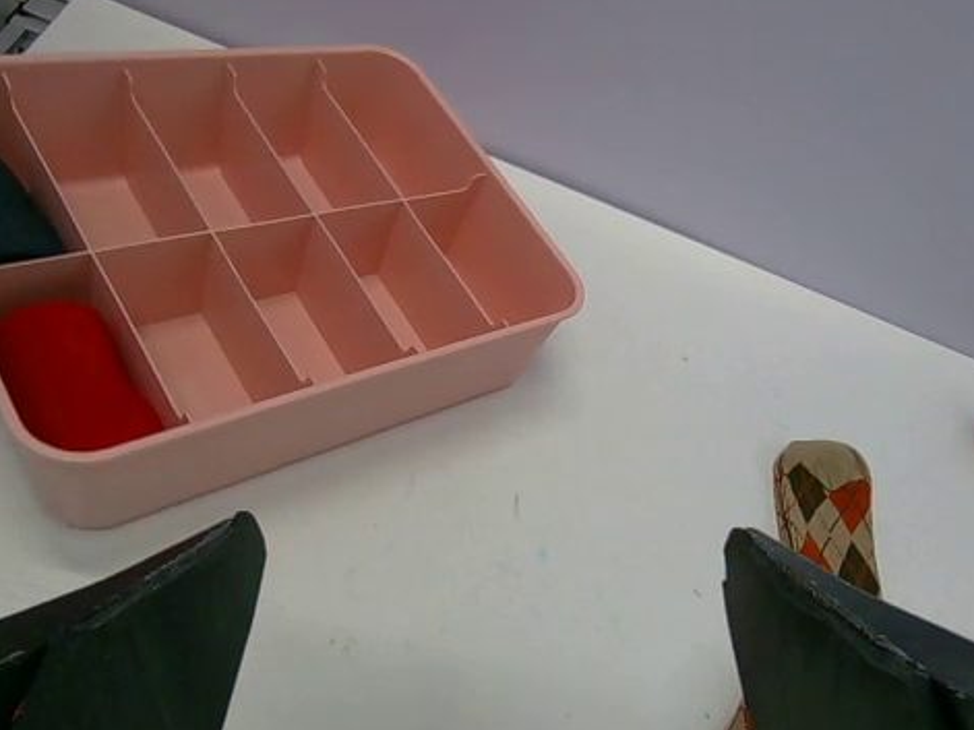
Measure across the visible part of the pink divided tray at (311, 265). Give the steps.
True size ≈ 24.2 cm
Edge pixels: (170, 54), (312, 454)
Apparent size = √((312 - 170)² + (454 - 54)²) = 424 px
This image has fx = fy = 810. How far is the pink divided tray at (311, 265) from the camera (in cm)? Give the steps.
Depth = focal length · true size / apparent size = 810 · 24.2 / 424 = 46.2 cm
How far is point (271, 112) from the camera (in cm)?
51.3
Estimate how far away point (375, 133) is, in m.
0.555
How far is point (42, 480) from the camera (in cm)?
33.4
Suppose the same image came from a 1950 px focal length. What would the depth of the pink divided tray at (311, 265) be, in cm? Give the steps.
Depth = focal length · true size / apparent size = 1950 · 24.2 / 424 = 111.3 cm
